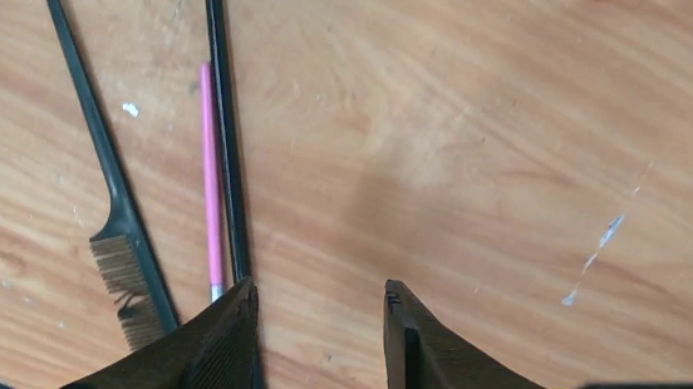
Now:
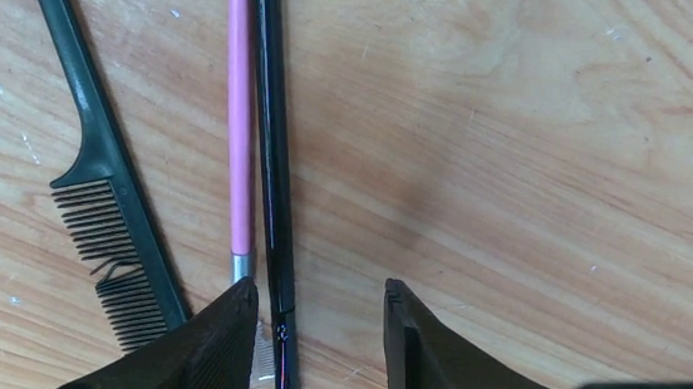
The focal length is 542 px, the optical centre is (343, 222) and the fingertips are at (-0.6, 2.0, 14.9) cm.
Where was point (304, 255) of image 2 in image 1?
[261, 285]
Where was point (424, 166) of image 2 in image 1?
[340, 219]
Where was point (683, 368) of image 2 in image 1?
[567, 372]
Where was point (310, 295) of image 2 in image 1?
[268, 315]
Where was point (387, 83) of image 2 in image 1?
[308, 164]
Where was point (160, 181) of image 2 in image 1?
[161, 235]
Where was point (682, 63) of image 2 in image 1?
[507, 141]
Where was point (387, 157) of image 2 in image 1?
[313, 214]
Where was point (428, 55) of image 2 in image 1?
[333, 145]
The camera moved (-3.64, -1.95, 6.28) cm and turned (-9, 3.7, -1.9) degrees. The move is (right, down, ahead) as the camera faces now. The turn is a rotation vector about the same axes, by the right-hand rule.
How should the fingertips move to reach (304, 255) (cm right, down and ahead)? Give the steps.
In image 1: (261, 285)
Lens distortion: small
Corrected for the turn = (261, 285) rotated by (9, -3.7, 1.9) degrees = (225, 196)
Disparity in x = 225 - 304 = -79 px
Pixels from centre = 225 - 343 = -118 px
Depth = (focal length × move right - pixels from centre × move ahead) / disparity = (542 × (-3.64) - (-118) × 6.28) / (-79) = (-1972.88 - (-741.04)) / (-79) = -1231.84 / (-79) = 15.6 cm
Right of the camera = (x - centre x) × depth / focal length = (304 - 343) × 15.6 / 542 = -1.1 cm
Down from the camera = (y - centre y) × depth / focal length = (255 - 222) × 15.6 / 542 = 0.9 cm
From the fingertips = (right, down, depth) - fingertips = (-1.1, 0.9, 15.6) - (-0.6, 2.0, 14.9) = (-0.5, -1.1, 0.7) cm
Between the fingers? maybe
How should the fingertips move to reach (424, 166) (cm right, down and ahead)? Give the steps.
In image 1: (340, 219)
Lens distortion: small
Corrected for the turn = (340, 219) rotated by (9, -3.7, 1.9) degrees = (306, 132)
Disparity in x = 306 - 424 = -118 px
Pixels from centre = 306 - 343 = -37 px
Depth = (focal length × move right - pixels from centre × move ahead) / disparity = (542 × (-3.64) - (-37) × 6.28) / (-118) = (-1972.88 - (-232.36)) / (-118) = -1740.52 / (-118) = 14.8 cm
Right of the camera = (x - centre x) × depth / focal length = (424 - 343) × 14.8 / 542 = 2.2 cm
Down from the camera = (y - centre y) × depth / focal length = (166 - 222) × 14.8 / 542 = -1.5 cm
From the fingertips = (right, down, depth) - fingertips = (2.2, -1.5, 14.8) - (-0.6, 2.0, 14.9) = (2.8, -3.5, -0.1) cm
Between the fingers? no
